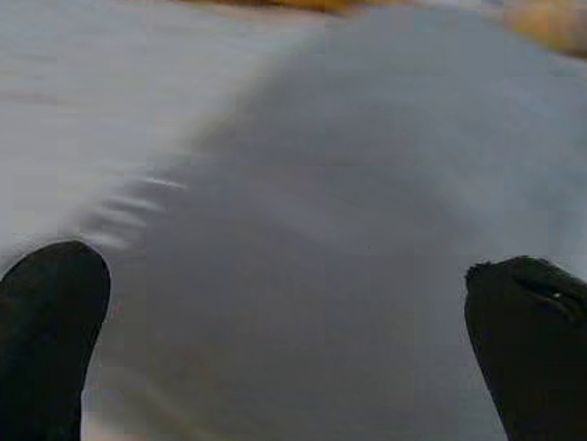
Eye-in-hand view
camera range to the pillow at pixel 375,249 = 9in
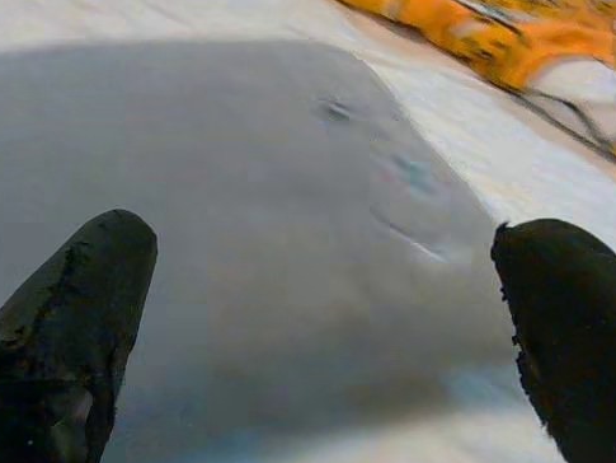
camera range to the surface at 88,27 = 25in
